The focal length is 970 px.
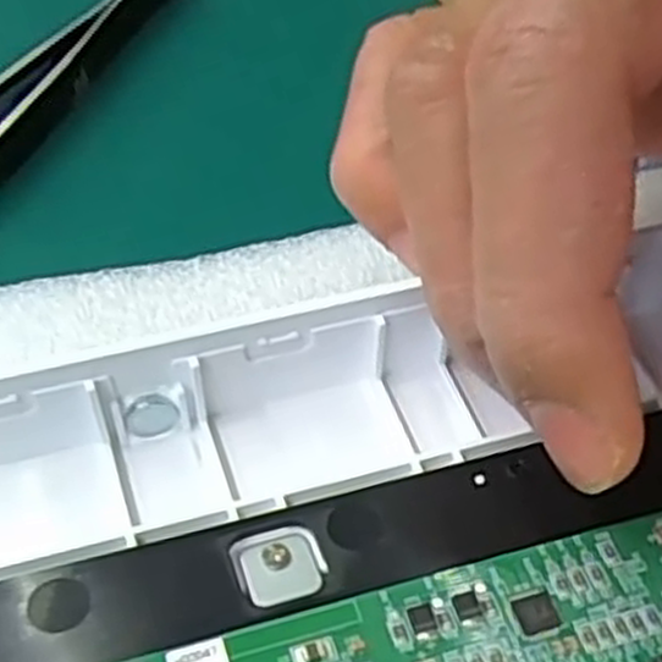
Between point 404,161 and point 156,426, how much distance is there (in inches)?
2.09

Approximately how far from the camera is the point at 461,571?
0.12 metres

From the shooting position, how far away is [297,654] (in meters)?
0.11

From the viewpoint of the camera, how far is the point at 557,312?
11.2 centimetres

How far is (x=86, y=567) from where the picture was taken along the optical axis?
0.413 feet

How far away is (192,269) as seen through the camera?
177 mm

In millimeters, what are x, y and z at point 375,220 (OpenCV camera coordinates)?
(7, -16, 153)

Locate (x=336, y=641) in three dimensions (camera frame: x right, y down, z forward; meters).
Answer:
(0.001, 0.038, 0.115)

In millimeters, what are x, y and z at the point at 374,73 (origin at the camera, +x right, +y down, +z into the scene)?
(6, -37, 153)

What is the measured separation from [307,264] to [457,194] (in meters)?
0.06

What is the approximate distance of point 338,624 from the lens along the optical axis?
11.6 cm

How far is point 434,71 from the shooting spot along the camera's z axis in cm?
12.7

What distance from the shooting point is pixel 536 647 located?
115mm

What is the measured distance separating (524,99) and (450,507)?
0.177 ft

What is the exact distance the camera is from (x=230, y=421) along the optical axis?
0.15 meters
